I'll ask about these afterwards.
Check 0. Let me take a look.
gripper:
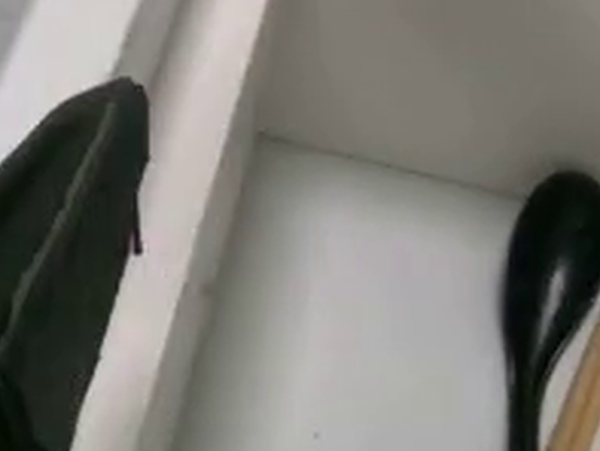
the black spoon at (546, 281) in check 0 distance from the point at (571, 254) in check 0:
1.3 cm
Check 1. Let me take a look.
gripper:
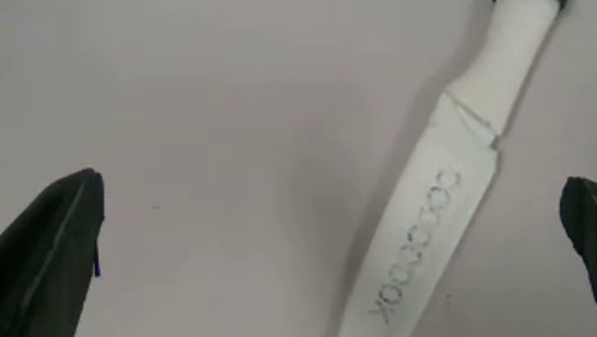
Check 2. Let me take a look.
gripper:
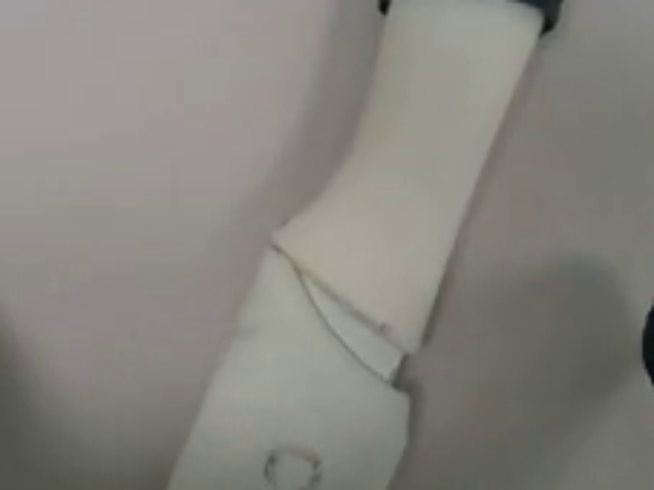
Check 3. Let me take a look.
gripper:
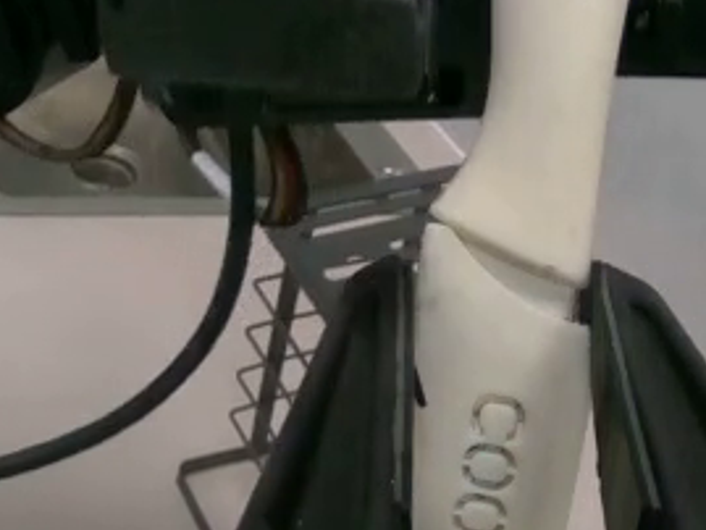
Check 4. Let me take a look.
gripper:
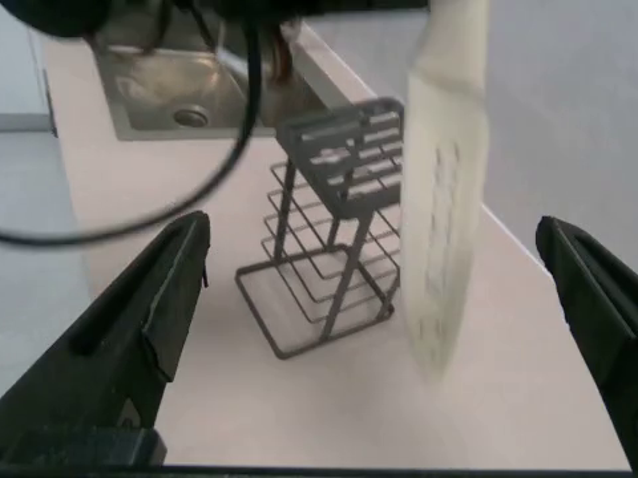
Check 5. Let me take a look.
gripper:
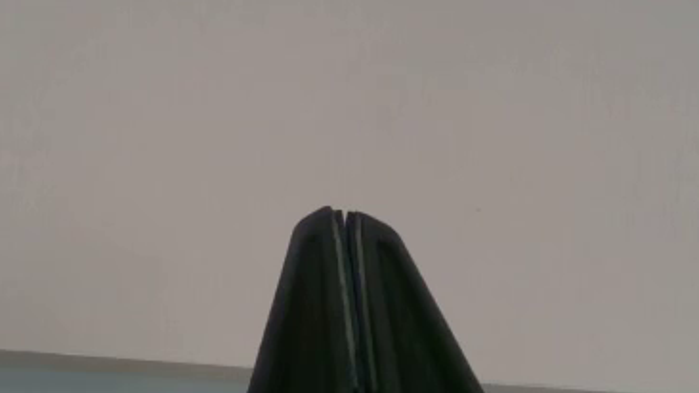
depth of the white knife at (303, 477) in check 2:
13.4 cm
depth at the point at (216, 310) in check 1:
23.3 cm
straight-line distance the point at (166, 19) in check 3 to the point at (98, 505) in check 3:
43.9 cm
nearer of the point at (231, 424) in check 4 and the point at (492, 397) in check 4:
The point at (231, 424) in check 4
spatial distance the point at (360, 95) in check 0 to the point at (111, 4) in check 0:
14.3 cm
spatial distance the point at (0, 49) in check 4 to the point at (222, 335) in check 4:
158.8 cm
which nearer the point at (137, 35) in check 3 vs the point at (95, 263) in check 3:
The point at (137, 35) in check 3
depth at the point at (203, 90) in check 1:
24.8 cm
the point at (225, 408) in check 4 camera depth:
40.4 cm
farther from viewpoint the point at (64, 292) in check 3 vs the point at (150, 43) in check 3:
The point at (64, 292) in check 3
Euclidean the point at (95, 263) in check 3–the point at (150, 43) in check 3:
58.4 cm
